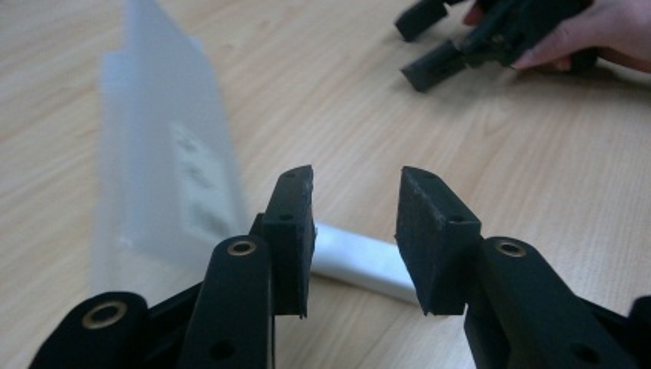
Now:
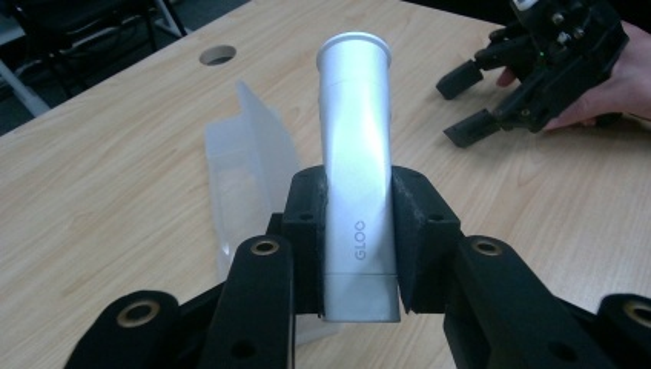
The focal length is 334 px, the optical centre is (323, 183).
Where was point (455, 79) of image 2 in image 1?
[416, 13]
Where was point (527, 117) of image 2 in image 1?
[499, 45]
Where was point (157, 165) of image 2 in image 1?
[38, 105]
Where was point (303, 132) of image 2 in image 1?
[234, 72]
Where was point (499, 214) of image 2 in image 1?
[463, 165]
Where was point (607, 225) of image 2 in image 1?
[583, 178]
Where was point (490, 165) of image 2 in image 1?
[454, 111]
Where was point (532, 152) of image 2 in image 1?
[500, 99]
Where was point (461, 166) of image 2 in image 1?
[420, 112]
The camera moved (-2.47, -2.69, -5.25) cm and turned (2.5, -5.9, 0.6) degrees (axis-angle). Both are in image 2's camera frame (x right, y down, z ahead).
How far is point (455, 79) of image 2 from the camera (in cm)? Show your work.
Same point in image 1: (416, 13)
Lens distortion: small
Corrected for the turn = (416, 13) rotated by (-2.5, 5.9, -0.6) degrees = (450, 24)
Shift in y = 24 − 79 = -55 px
Pixels from centre = 24 − 183 = -159 px
Depth = (focal length × move down − pixels from centre × move ahead) ÷ shift = (334 × (-2.69) − (-159) × (-5.25)) ÷ (-55) = (-898.46 − 834.75) ÷ (-55) = -1733.21 ÷ (-55) = 31.5 cm
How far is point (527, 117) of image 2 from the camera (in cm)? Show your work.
Same point in image 1: (499, 45)
Lens distortion: small
Corrected for the turn = (499, 45) rotated by (-2.5, 5.9, -0.6) degrees = (540, 52)
Shift in y = 52 − 117 = -65 px
Pixels from centre = 52 − 183 = -131 px
Depth = (focal length × move down − pixels from centre × move ahead) ÷ shift = (334 × (-2.69) − (-131) × (-5.25)) ÷ (-65) = (-898.46 − 687.75) ÷ (-65) = -1586.21 ÷ (-65) = 24.4 cm
